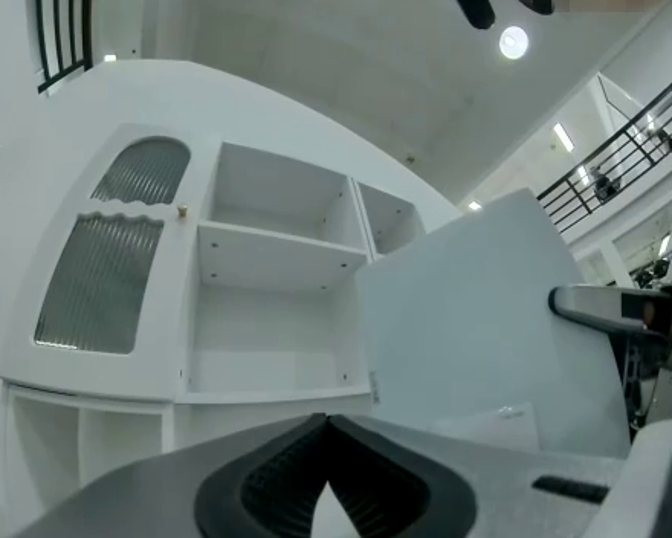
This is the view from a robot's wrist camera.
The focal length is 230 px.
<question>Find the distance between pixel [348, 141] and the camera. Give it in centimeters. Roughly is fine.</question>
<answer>155 centimeters</answer>
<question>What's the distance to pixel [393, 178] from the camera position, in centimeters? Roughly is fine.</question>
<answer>154 centimeters</answer>
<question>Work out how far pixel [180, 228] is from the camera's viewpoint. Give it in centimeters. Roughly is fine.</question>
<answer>37 centimeters</answer>
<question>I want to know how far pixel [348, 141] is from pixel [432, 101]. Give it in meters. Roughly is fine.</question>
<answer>3.88 meters</answer>
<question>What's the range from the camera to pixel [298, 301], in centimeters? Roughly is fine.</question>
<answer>69 centimeters</answer>
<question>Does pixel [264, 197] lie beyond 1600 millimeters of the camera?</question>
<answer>no</answer>
